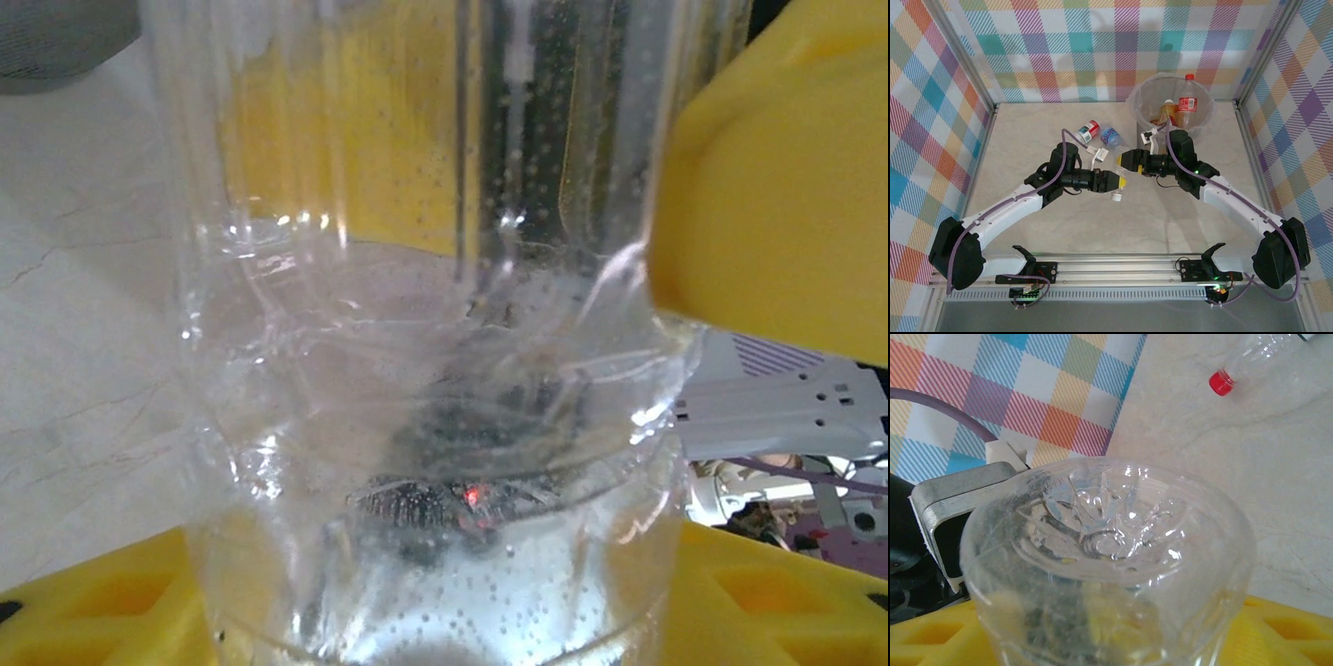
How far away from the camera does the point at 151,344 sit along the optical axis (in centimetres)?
29.9

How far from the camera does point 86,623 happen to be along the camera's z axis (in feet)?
0.193

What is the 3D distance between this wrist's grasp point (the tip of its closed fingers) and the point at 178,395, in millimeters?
257

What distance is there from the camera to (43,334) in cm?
25.5

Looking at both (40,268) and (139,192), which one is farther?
(139,192)

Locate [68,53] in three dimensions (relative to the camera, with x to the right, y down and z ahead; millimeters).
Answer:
(-178, -137, 262)

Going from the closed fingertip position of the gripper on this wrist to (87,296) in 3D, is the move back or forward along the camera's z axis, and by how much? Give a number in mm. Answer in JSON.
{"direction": "forward", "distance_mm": 185}

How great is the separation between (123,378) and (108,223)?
88 mm

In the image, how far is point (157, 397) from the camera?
0.965 ft

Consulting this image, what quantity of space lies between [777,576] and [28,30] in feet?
1.050

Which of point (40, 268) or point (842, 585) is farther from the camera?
point (40, 268)

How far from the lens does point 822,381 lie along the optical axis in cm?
37.8

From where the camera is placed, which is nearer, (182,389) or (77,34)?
(77,34)

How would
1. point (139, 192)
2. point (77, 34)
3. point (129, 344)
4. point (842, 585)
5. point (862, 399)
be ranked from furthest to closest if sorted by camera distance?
point (862, 399) → point (139, 192) → point (129, 344) → point (77, 34) → point (842, 585)

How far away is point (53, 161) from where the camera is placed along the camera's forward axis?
28.1 cm

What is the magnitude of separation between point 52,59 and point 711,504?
1.432 m

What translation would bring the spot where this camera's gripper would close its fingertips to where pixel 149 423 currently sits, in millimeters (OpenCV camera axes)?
(-152, 11, 194)

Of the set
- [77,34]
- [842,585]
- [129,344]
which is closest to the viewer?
[842,585]

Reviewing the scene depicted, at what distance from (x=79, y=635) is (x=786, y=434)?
0.421 metres

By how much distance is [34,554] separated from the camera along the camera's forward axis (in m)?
0.228

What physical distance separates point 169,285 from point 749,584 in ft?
1.067

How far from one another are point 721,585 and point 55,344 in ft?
0.953

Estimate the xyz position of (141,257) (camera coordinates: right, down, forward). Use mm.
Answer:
(-168, -44, 309)

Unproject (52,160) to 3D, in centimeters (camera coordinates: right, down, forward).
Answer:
(-20.0, -9.1, 28.1)

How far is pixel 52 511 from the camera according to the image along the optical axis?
23.8 centimetres

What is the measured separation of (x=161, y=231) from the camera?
0.325 meters

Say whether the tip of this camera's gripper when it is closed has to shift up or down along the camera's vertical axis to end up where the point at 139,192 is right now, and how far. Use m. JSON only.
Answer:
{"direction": "up", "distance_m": 0.120}
